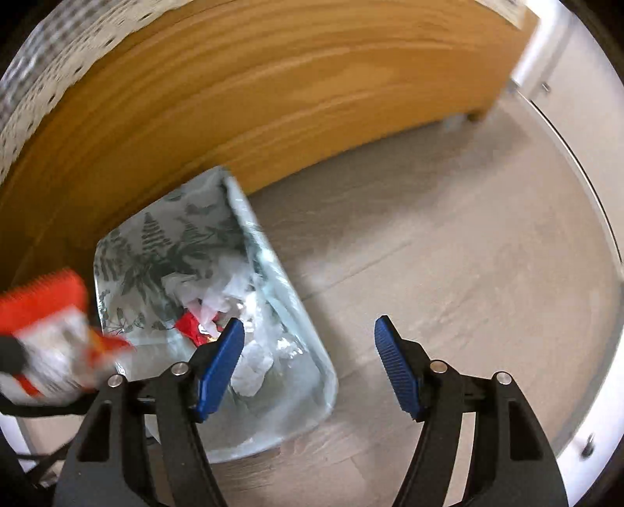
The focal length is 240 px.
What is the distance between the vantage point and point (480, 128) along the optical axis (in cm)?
47.1

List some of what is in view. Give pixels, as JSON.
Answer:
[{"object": "patterned bin", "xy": [273, 273]}]

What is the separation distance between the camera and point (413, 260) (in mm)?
365

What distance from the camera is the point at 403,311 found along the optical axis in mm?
341

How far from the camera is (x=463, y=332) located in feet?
1.070

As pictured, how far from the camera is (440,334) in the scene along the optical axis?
0.327 metres

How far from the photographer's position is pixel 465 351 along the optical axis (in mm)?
316

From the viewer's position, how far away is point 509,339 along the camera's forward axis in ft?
1.022
